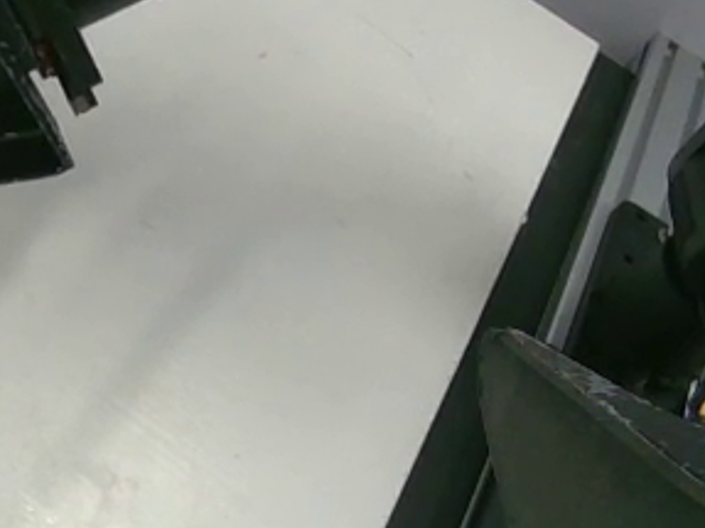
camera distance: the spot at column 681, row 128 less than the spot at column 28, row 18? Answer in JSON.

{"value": false}

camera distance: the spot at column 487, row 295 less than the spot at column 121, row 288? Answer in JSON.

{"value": false}

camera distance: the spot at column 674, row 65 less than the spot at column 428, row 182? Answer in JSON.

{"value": false}

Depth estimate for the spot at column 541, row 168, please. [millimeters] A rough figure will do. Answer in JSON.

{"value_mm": 619}

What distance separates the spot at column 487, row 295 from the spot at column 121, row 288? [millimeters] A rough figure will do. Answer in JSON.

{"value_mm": 205}

